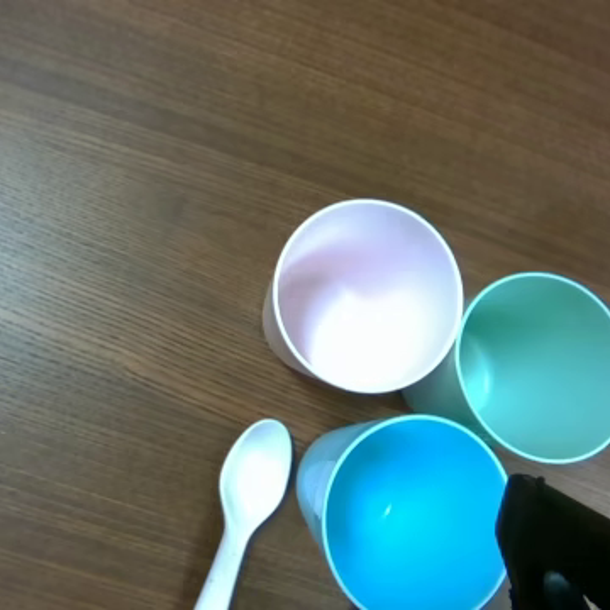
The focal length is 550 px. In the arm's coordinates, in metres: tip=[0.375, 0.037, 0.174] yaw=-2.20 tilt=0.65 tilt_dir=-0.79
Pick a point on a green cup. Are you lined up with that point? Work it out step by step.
Green cup: pixel (529, 382)
Where the gripper would land if lowered straight down: (192, 439)
Gap right in the image ≈ 0.163 m
Gap up in the image ≈ 0.028 m
Image right, in the arm's axes = (cos(yaw), sin(yaw)) = (cos(-2.20), sin(-2.20)) = (-0.589, -0.808)
Image up, in the arm's axes = (-sin(yaw), cos(yaw)) = (0.808, -0.589)
Move = gap right * image right + gap up * image up = 0.163 * (-0.589, -0.808) + 0.028 * (0.808, -0.589) = (-0.073, -0.148) m
Goal = tip + move = (0.375, 0.037) + (-0.073, -0.148) = (0.302, -0.111) m
Length of the move = sqrt((-0.073)^2 + (-0.148)^2) = 0.165 m
Lined up (within 0.02 m)? 0.165 >= 0.02, so no
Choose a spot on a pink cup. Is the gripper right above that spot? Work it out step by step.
Pink cup: pixel (363, 304)
Where the gripper would land if lowered straight down: (192, 439)
Gap right in the image ≈ 0.087 m
Gap up in the image ≈ 0.069 m
Image right, in the arm's axes = (cos(yaw), sin(yaw)) = (cos(-2.20), sin(-2.20)) = (-0.589, -0.808)
Image up, in the arm's axes = (-sin(yaw), cos(yaw)) = (0.808, -0.589)
Move = gap right * image right + gap up * image up = 0.087 * (-0.589, -0.808) + 0.069 * (0.808, -0.589) = (0.005, -0.111) m
Goal = tip + move = (0.375, 0.037) + (0.005, -0.111) = (0.380, -0.074) m
Length of the move = sqrt(0.005^2 + (-0.111)^2) = 0.111 m
Lined up (within 0.02 m)? 0.111 >= 0.02, so no
